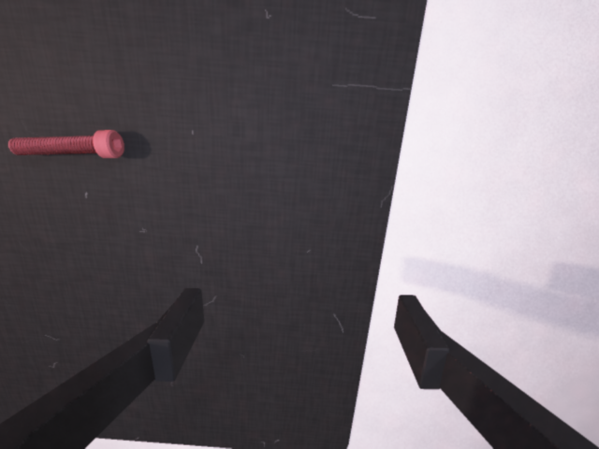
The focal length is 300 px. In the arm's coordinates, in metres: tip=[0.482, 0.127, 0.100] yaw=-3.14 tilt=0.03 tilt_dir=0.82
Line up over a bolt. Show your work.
Bolt: pixel (67, 145)
Going straight down, the gripper lands at: (304, 233)
Error right in the picture: about -0.134 m
Error up in the picture: about 0.053 m
Picture right, in the arm's axes = (cos(yaw), sin(yaw)) = (cos(-3.14), sin(-3.14)) = (-1.000, -0.002)
Picture up, in the arm's axes = (-sin(yaw), cos(yaw)) = (0.002, -1.000)
Move = error right * picture right + error up * picture up = -0.134 * (-1.000, -0.002) + 0.053 * (0.002, -1.000) = (0.134, -0.053) m
New position = tip + move = (0.482, 0.127) + (0.134, -0.053) = (0.616, 0.074) m
Distance to move = sqrt(0.134^2 + (-0.053)^2) = 0.144 m
Lined up before the move (within 0.02 m)? 0.144 >= 0.02, so no
